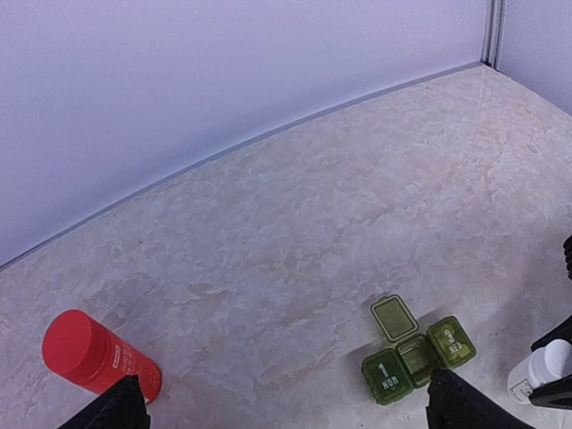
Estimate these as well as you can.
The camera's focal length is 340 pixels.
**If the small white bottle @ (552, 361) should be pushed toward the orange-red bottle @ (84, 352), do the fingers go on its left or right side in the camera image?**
Right.

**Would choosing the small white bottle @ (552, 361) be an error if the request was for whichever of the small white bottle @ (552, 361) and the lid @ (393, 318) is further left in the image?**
Yes.

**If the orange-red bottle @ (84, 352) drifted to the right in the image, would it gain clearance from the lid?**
No.

